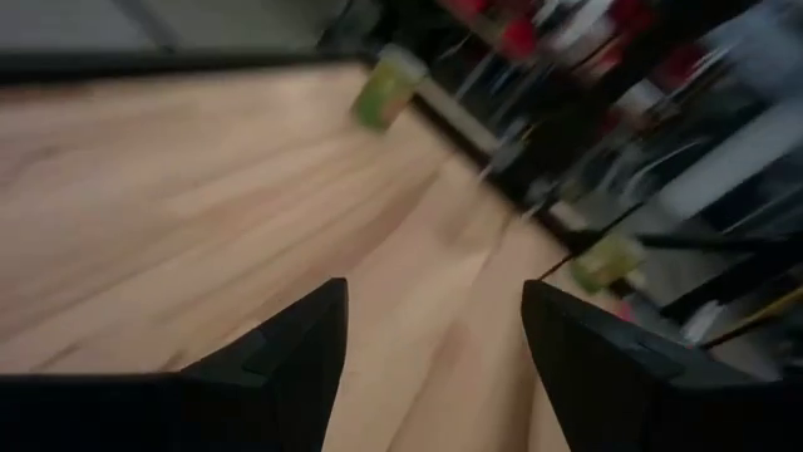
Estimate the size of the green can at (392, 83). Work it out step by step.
Real size ≈ 12.3 cm
Endpoints: (369, 127), (409, 53)
Apparent size = √((409 - 369)² + (127 - 53)²) = 84 px
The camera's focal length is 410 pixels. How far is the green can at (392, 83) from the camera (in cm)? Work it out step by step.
Depth = focal length · real size / apparent size = 410 · 12.3 / 84 = 60.0 cm
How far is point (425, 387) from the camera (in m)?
0.347
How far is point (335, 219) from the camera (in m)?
0.424
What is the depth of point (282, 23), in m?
2.831
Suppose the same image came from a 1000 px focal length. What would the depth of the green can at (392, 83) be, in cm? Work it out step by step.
Depth = focal length · real size / apparent size = 1000 · 12.3 / 84 = 146.4 cm
